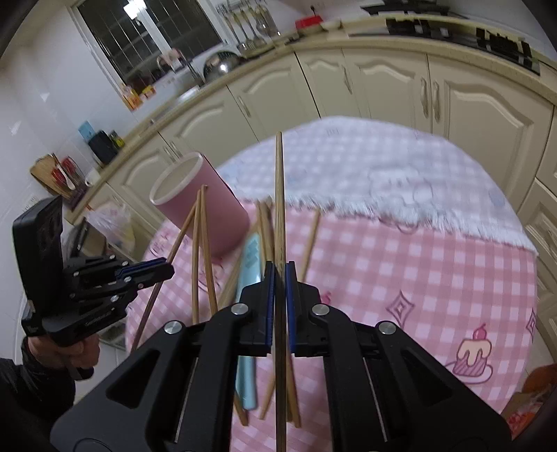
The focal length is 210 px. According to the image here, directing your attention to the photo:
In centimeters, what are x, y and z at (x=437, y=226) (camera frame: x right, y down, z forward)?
(15.5, 1.2, 17.2)

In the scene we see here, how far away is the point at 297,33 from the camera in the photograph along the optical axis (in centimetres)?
115.7

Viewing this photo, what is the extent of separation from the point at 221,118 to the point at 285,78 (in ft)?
1.385

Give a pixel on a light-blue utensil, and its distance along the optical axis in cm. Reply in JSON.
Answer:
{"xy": [249, 271], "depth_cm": 21.9}

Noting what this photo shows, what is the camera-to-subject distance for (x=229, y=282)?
0.233m

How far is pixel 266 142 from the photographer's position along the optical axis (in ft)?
1.332

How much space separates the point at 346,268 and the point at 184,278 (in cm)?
21.3

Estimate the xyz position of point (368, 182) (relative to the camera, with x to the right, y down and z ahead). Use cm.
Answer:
(10.6, -3.9, 24.1)

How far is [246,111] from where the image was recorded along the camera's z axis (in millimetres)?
1070

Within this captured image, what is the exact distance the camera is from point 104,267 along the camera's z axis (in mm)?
164

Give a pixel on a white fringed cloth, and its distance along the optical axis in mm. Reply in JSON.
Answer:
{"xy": [383, 174], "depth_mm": 238}

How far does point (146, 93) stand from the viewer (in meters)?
1.183

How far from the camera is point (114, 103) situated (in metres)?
1.065

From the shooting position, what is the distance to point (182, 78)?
1.233 m

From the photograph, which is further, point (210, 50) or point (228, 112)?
point (210, 50)

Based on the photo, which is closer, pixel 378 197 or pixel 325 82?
pixel 378 197

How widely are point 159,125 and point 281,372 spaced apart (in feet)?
3.784

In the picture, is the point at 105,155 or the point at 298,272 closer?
the point at 298,272

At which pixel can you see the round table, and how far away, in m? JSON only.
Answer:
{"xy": [435, 264], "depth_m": 0.154}

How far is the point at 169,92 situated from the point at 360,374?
1.756 meters
